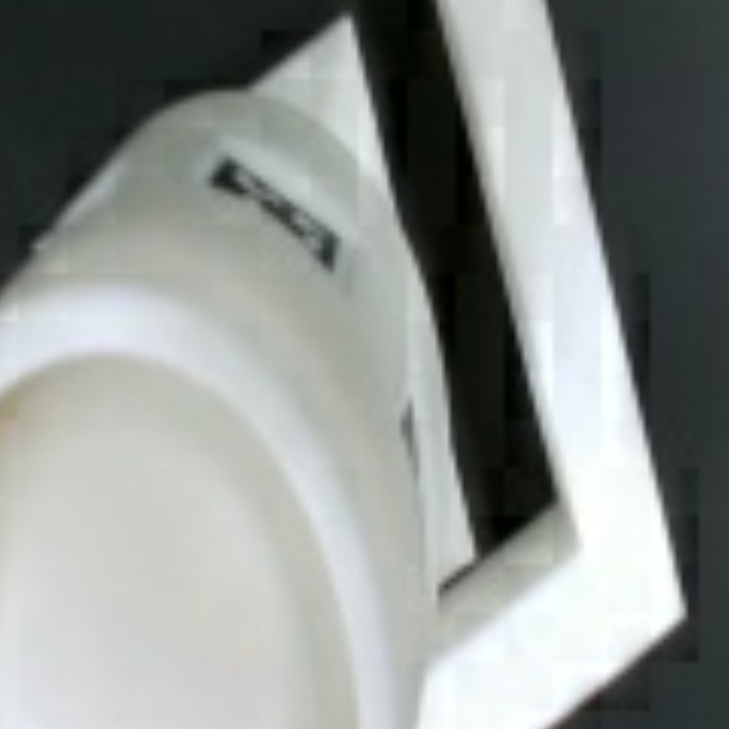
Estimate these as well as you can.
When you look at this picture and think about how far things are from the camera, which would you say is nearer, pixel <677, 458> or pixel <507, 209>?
Pixel <507, 209> is nearer.
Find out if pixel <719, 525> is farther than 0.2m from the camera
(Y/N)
Y
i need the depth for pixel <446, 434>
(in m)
Looks like 0.249m.
